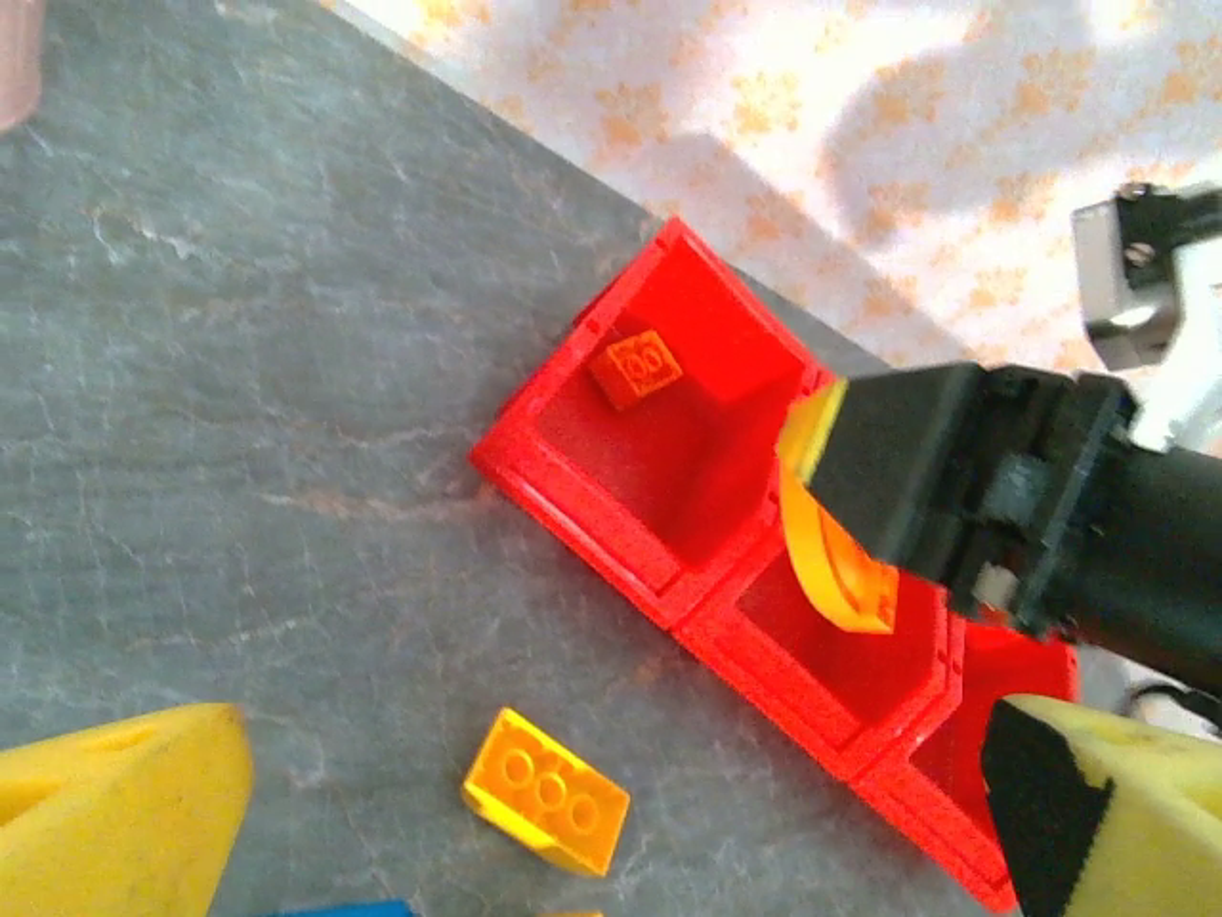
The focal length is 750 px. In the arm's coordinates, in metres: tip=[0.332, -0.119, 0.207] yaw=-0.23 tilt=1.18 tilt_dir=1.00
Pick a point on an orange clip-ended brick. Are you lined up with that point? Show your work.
Orange clip-ended brick: pixel (634, 367)
Where the gripper would land if lowered vertically: (211, 874)
Error right in the picture ≈ 0.146 m
Error up in the picture ≈ 0.256 m
Picture right, in the arm's axes = (cos(yaw), sin(yaw)) = (cos(-0.23), sin(-0.23)) = (0.974, -0.228)
Picture up, in the arm's axes = (-sin(yaw), cos(yaw)) = (0.228, 0.974)
Move = error right × picture right + error up × picture up = 0.146 × (0.974, -0.228) + 0.256 × (0.228, 0.974) = (0.201, 0.216) m
Target = tip + move = (0.332, -0.119) + (0.201, 0.216) = (0.533, 0.097) m
Distance to move = √(0.201² + 0.216²) = 0.295 m
Lined up (within 0.02 m)? 0.295 ≥ 0.02, so no
